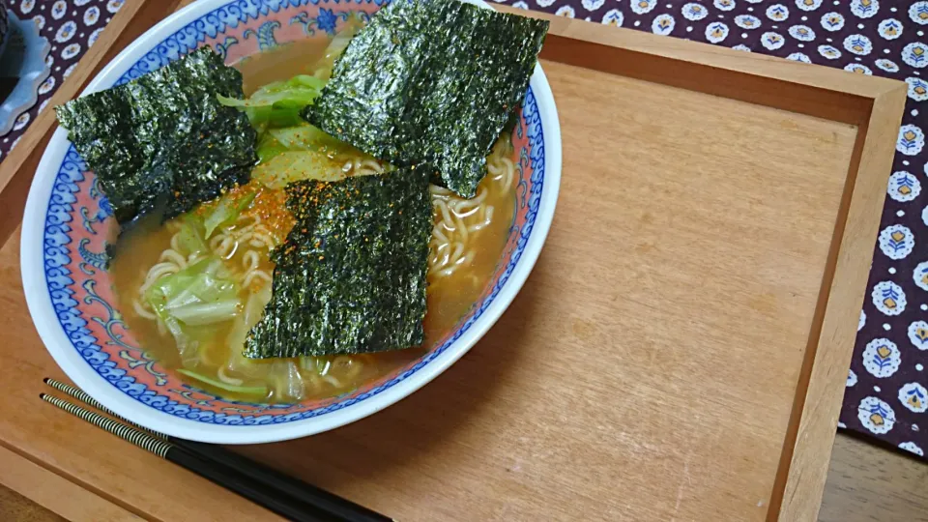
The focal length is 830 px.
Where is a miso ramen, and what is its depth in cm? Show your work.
Position in the image: (252, 266)
Endpoints: (125, 315), (513, 202)
Apparent size = √((513 − 125)² + (315 − 202)²) = 404 px
Actual size ≈ 15.5 cm
Distance = focal length × actual size / apparent size = 830 × 15.5 / 404 = 31.8 cm
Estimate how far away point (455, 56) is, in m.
0.32
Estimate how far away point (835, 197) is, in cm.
33.1
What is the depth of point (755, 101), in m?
0.35
